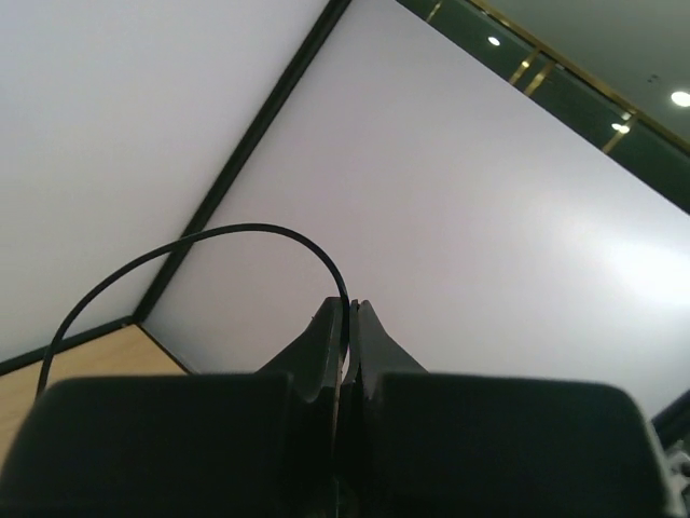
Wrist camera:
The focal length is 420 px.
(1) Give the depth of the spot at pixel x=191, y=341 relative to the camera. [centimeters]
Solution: 107.7 centimeters.
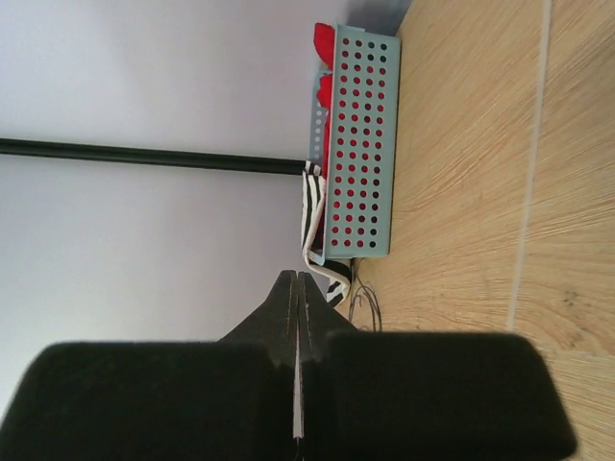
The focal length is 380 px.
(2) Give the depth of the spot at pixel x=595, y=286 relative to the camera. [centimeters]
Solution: 17.2 centimeters.
